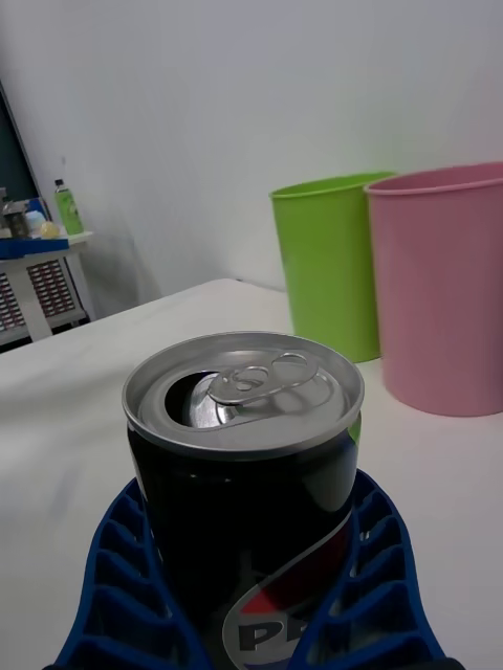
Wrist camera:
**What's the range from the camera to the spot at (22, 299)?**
approximately 5.0ft

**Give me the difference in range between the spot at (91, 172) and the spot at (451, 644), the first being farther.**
approximately 4.9ft

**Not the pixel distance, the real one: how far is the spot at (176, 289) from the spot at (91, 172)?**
approximately 2.5ft

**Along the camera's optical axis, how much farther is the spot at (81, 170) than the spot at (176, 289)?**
approximately 1.5ft

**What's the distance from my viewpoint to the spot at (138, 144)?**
approximately 4.0ft

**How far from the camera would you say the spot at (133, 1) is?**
approximately 3.0ft

